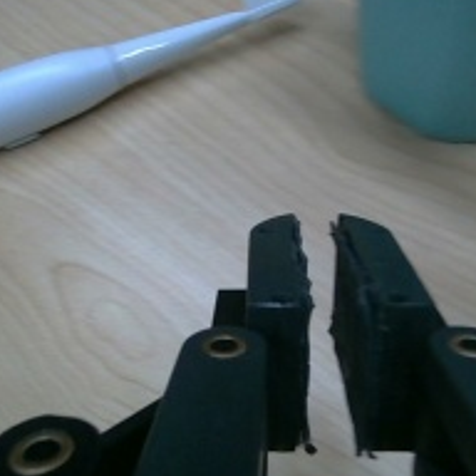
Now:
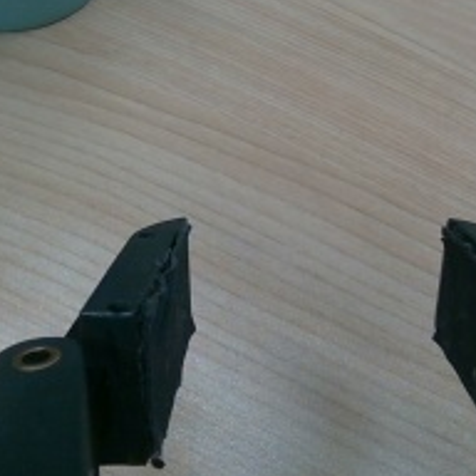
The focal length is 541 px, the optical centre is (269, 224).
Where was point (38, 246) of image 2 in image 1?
out of view
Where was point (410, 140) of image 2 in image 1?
out of view
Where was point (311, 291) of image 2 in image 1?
out of view
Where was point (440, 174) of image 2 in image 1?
out of view
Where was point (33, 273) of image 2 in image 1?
out of view
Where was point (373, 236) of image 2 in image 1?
out of view
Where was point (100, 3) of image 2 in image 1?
out of view
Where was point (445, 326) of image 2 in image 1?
on the gripper
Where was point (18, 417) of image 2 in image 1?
on the gripper
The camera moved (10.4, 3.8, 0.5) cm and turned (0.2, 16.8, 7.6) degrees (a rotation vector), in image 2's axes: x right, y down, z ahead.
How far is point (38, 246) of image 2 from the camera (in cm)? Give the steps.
Same point in image 1: out of view, so can't triangulate
Depth: about 15.3 cm
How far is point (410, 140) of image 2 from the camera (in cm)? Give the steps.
Same point in image 1: out of view, so can't triangulate
Depth: about 19.4 cm
